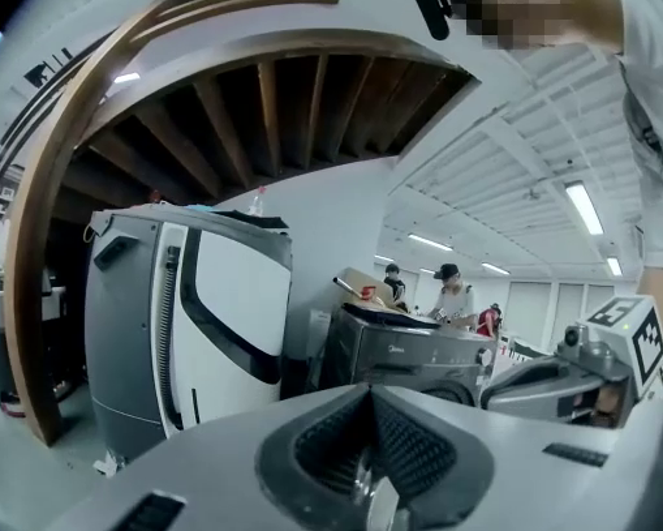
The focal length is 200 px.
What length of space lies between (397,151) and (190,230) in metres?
2.183

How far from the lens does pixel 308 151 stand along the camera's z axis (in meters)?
1.522

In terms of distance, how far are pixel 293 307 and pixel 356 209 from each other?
115.8cm

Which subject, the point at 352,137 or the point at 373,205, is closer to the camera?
the point at 352,137

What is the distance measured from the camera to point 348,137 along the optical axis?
65.11 inches

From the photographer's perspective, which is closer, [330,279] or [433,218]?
[330,279]

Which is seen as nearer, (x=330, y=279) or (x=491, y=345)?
(x=491, y=345)

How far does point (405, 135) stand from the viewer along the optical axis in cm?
173.9

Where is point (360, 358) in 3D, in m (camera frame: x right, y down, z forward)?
(0.070, 0.242, 0.477)

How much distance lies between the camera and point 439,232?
394.3 centimetres

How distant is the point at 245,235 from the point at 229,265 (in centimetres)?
9.4

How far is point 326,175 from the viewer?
75.39 inches

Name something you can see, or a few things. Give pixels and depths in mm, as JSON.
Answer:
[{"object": "grey machine", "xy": [396, 350], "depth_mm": 484}]

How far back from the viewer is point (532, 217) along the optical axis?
7.013 ft

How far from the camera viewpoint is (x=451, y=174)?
2.146 metres

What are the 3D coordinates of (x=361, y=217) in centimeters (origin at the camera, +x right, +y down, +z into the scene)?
(30.3, -50.8, 203.9)

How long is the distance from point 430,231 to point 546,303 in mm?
4029

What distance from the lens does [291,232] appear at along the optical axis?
6.092 ft
